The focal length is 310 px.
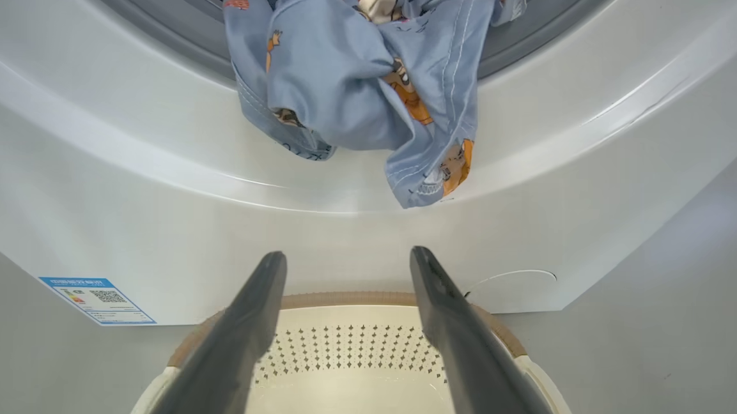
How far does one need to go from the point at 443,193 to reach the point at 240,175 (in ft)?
0.464

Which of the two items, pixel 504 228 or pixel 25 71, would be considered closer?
pixel 25 71

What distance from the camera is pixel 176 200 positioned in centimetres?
21.4

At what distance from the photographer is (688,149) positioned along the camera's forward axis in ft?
0.729

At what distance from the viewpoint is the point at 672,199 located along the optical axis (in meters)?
0.267

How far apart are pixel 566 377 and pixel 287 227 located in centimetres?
38.7

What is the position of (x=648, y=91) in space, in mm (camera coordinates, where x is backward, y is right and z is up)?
(-195, 175, 72)

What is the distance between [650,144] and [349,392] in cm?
36.1

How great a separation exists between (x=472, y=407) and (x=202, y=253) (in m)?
0.253

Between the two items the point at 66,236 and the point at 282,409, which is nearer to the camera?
the point at 66,236

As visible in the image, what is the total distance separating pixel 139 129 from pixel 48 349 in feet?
1.255

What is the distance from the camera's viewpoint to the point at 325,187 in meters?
0.239

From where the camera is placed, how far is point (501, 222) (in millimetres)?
264

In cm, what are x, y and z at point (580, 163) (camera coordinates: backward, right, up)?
(-22.1, 14.7, 3.0)

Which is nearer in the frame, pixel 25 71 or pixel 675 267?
pixel 25 71

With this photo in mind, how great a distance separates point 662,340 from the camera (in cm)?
42.8

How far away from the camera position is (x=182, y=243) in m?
0.248

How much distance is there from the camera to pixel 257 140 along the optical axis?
0.206 m

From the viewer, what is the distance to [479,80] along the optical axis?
19.2 centimetres

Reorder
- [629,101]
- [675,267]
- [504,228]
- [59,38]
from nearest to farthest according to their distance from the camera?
[59,38], [629,101], [504,228], [675,267]

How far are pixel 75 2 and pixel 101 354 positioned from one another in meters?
0.410

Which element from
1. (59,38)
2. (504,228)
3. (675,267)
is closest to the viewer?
(59,38)

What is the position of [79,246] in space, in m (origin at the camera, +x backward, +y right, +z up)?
(-0.240, -0.234, -0.033)
